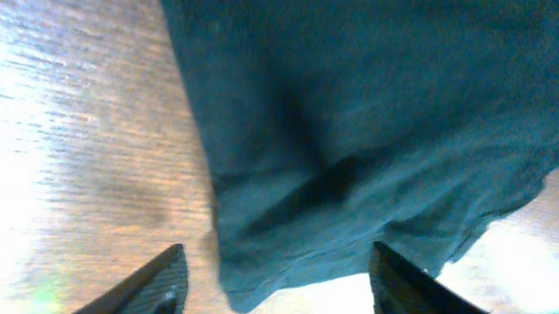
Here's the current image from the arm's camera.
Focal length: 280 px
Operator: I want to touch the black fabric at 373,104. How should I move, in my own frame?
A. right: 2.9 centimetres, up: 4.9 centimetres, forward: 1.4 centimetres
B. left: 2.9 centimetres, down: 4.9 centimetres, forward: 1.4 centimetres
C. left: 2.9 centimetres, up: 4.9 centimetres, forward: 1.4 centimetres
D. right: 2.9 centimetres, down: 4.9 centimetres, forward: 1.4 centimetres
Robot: A. right: 2.9 centimetres, up: 4.9 centimetres, forward: 1.4 centimetres
